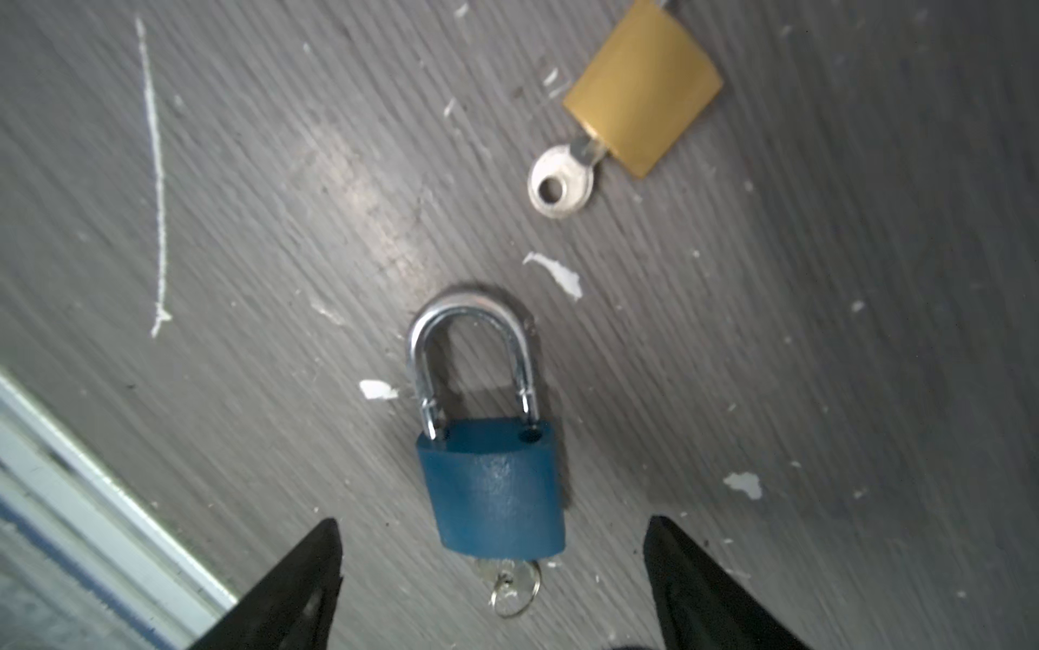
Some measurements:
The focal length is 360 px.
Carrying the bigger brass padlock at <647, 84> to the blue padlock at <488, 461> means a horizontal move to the left in the frame.
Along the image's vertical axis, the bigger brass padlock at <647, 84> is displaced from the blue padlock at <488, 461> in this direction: up.
